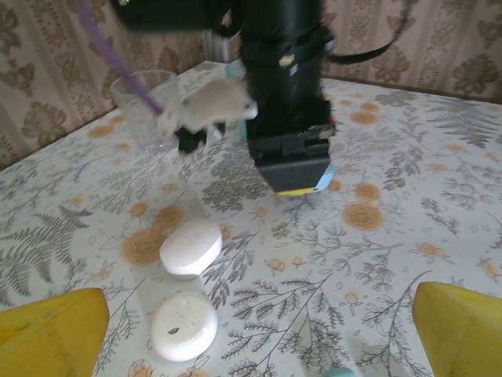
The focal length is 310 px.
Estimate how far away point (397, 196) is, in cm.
33.5
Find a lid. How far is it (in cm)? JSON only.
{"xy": [183, 329], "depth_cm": 21.2}
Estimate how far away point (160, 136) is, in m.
0.412
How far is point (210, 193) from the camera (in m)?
0.353
